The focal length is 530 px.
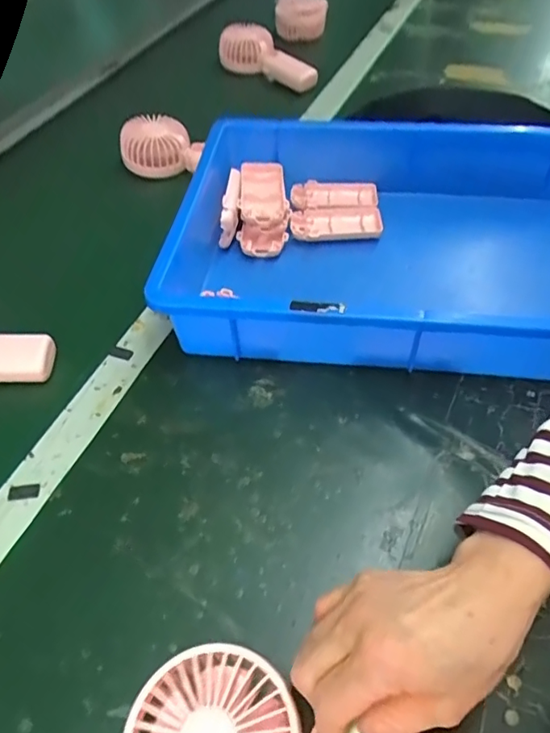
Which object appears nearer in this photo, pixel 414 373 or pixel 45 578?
pixel 45 578

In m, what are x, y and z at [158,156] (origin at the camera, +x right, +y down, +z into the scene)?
(-0.146, -0.264, 0.685)

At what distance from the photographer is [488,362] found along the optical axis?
438 millimetres

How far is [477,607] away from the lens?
0.245m

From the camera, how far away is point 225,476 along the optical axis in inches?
16.08

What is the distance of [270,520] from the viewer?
1.261 feet

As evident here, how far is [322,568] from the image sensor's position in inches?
14.09

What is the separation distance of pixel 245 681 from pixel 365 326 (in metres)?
0.253

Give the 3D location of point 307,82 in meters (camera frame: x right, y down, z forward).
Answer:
(0.051, -0.439, 0.844)

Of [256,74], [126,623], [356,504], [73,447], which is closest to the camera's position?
[126,623]

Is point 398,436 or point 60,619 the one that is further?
point 398,436

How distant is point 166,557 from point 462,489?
8.69 inches

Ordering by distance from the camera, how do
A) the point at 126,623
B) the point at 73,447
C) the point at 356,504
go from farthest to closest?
the point at 73,447, the point at 356,504, the point at 126,623

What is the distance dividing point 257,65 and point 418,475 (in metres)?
0.744

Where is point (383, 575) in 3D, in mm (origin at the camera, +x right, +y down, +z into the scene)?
(58, 112, 280)

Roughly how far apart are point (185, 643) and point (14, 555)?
0.142 m

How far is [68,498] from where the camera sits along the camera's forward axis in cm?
40.3

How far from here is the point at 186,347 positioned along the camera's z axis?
479 millimetres

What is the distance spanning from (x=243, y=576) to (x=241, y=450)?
9.9 cm

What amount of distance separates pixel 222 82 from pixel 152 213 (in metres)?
0.349

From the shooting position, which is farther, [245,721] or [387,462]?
[387,462]

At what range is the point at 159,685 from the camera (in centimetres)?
27.7

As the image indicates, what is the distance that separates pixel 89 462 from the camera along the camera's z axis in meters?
0.421
